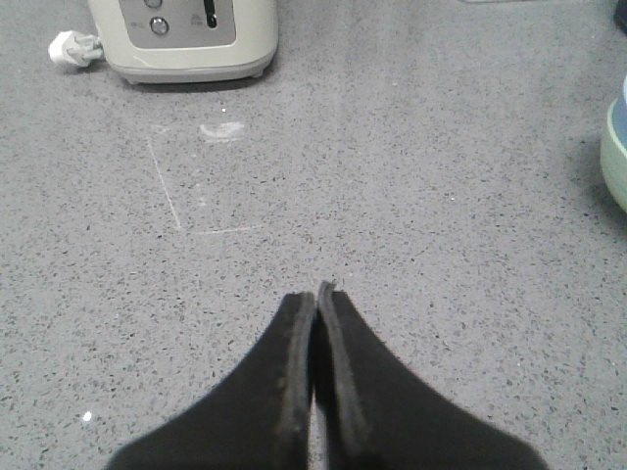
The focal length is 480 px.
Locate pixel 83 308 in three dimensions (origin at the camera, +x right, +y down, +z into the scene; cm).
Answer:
(-13.0, 5.4, 27.3)

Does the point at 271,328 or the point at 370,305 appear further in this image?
the point at 370,305

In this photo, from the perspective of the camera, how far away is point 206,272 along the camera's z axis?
290 millimetres

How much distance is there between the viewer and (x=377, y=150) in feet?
1.22

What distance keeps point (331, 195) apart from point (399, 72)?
179 millimetres

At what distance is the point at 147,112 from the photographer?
408 millimetres

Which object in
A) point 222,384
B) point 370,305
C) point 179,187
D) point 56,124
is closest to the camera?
point 222,384

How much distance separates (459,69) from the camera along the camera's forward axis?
1.498 ft

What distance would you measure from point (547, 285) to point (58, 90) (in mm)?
422

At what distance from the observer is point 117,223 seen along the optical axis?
0.32 metres

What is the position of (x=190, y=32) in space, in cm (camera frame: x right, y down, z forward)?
(-9.8, -14.3, 38.3)

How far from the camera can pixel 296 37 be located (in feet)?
1.65

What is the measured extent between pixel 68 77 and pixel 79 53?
0.083 feet

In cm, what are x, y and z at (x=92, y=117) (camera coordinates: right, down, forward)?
(-18.5, -8.0, 40.3)

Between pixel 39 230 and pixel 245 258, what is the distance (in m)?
0.14

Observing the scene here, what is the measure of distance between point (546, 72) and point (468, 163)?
0.16 metres

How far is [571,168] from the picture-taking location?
13.97 inches

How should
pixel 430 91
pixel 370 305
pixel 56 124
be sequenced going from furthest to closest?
pixel 430 91 → pixel 56 124 → pixel 370 305

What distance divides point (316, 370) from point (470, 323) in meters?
0.18

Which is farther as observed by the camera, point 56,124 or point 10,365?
point 56,124

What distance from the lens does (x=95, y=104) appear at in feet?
1.37

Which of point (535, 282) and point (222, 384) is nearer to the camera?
point (222, 384)

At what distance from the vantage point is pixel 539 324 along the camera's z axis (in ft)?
0.87
